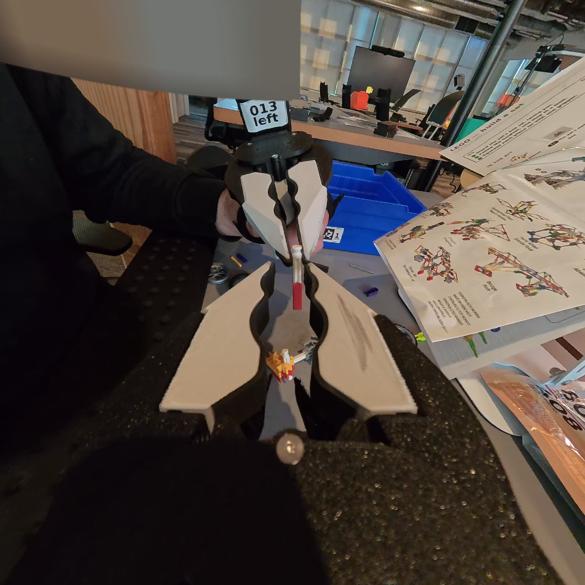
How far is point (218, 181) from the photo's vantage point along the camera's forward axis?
34.0 cm

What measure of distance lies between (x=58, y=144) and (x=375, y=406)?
393 millimetres

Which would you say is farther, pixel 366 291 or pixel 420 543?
pixel 366 291

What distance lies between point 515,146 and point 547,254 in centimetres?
21.8

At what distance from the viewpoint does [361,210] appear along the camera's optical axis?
0.392 meters

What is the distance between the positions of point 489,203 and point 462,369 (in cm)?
16.0

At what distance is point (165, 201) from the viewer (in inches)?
13.55

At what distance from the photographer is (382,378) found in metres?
0.071

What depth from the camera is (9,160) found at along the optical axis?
0.184 m

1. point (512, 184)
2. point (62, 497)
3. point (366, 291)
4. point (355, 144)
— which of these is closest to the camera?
point (62, 497)

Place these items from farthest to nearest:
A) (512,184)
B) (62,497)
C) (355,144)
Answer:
1. (355,144)
2. (512,184)
3. (62,497)

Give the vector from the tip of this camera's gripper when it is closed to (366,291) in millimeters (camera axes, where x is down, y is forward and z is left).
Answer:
(13, 215, -110)

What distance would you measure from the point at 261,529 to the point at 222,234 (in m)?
0.345

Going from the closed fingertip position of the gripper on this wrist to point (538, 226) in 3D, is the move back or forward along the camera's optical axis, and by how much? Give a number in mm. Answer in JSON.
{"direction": "forward", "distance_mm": 45}

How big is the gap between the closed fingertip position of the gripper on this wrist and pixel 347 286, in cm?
24.0

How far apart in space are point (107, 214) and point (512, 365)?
57.2 centimetres

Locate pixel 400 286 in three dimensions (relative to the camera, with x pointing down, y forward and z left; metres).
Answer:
(-0.006, 0.222, -0.098)

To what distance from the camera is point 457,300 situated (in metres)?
0.182

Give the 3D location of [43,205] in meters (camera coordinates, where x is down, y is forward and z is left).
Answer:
(-0.075, 0.212, 0.215)

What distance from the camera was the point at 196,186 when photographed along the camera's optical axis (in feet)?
1.104

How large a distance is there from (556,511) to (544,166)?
31.1 cm

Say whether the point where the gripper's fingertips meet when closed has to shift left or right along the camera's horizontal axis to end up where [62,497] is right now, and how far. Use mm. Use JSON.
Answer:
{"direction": "left", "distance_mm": 136}

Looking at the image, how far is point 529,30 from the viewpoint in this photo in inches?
188.19

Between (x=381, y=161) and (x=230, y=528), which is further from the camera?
(x=381, y=161)

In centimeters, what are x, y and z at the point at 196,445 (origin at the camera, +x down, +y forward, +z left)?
(3.2, 5.2, 2.0)

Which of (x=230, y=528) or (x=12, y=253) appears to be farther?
(x=12, y=253)

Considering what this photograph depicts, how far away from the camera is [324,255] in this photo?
436 mm
